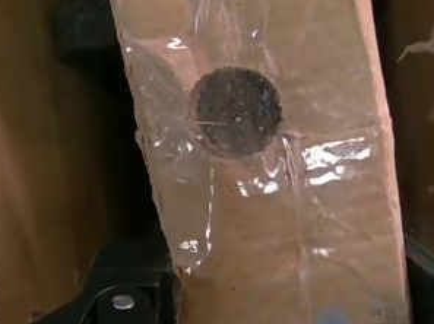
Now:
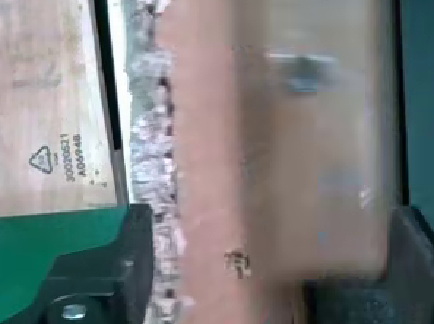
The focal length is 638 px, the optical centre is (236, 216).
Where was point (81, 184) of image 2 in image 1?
out of view
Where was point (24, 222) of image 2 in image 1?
out of view
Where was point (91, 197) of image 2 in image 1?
out of view
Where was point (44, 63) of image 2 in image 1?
out of view
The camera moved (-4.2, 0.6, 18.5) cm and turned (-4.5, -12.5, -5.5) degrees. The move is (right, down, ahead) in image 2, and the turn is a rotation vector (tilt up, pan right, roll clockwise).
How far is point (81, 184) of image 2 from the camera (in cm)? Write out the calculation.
Match in image 1: out of view, so can't triangulate
Estimated depth ~ 107.2 cm
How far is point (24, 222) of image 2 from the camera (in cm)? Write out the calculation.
Match in image 1: out of view, so can't triangulate
Estimated depth ~ 118.1 cm
